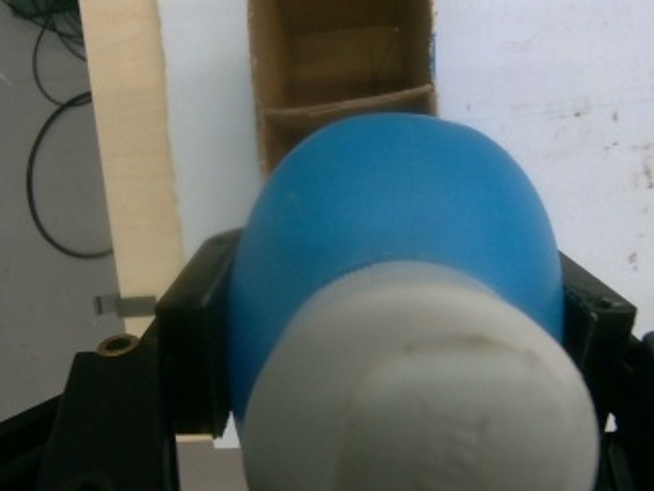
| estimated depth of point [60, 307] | 45.3 inches |
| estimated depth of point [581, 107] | 15.1 inches |
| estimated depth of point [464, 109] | 15.5 inches |
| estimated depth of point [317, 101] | 15.5 inches |
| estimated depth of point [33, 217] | 44.3 inches |
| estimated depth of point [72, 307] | 45.2 inches |
